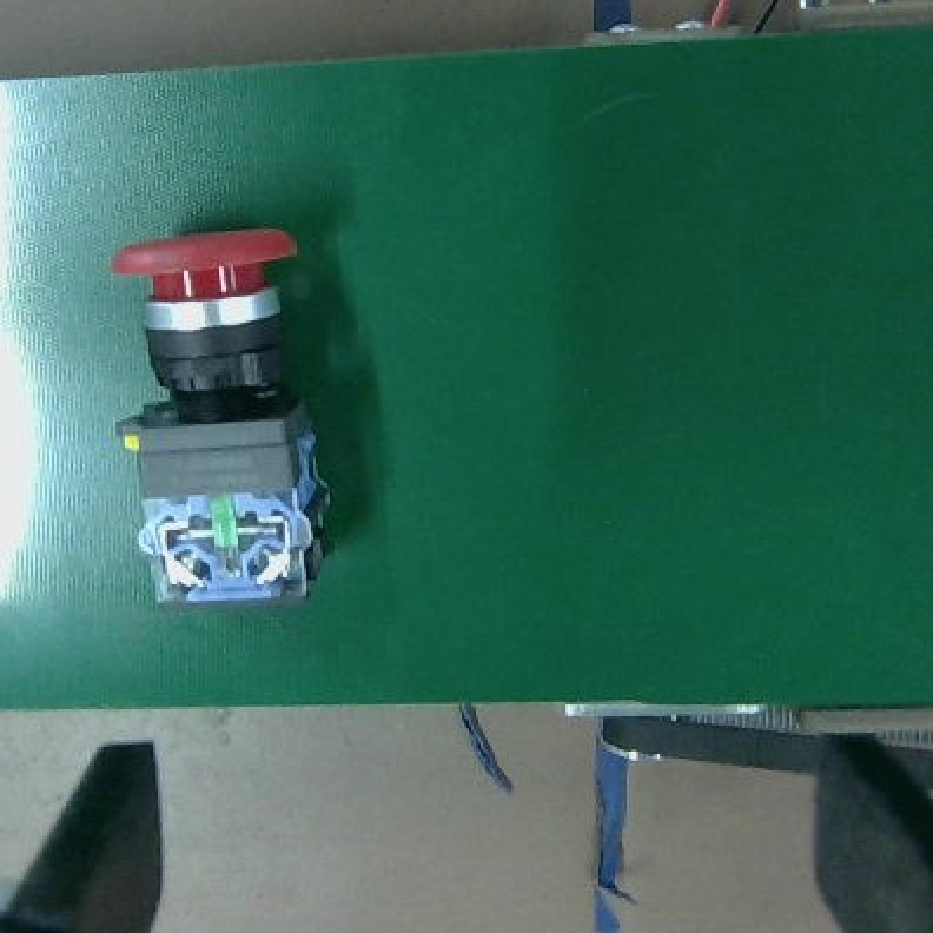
- Is the gripper currently to the right of the red-capped button located at [210, 265], so that it must move left?
1: Yes
2: No
- 1
- Can you tell how far the red-capped button located at [210, 265] is from the camera?
1: 23.7 centimetres
2: 11.1 centimetres
- 1
- Does the hand have to go higher or lower in its camera image to point at the red-capped button located at [210, 265]?
1: down
2: up
- 2
